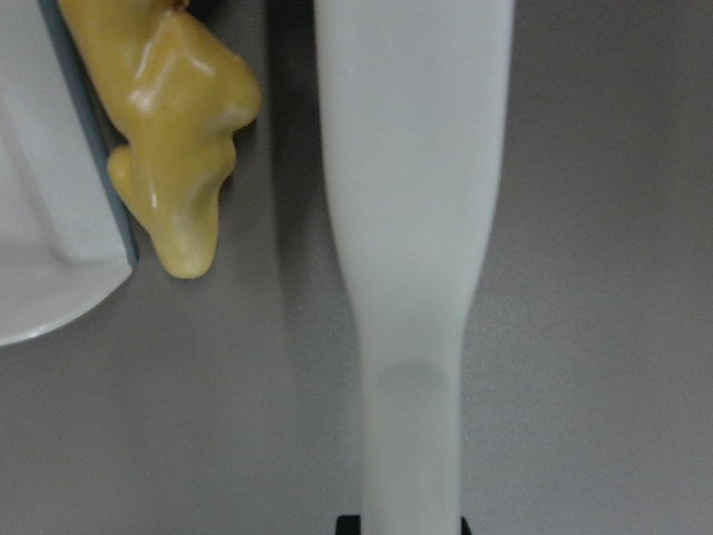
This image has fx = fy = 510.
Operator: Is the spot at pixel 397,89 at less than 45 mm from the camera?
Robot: No.
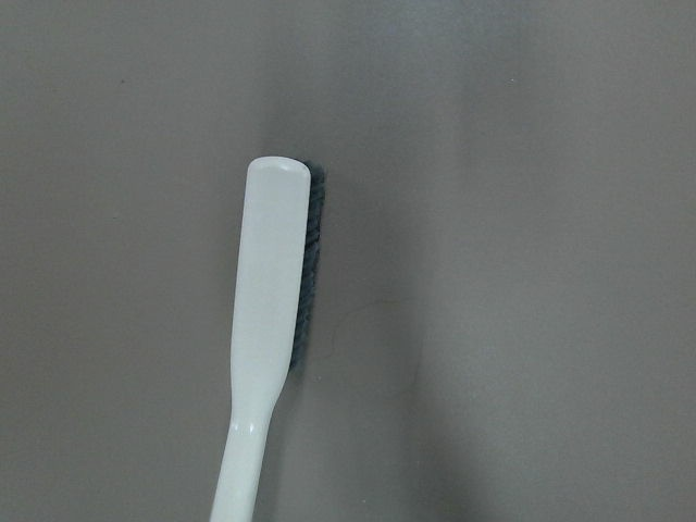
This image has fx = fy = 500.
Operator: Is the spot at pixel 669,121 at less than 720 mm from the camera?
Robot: Yes.
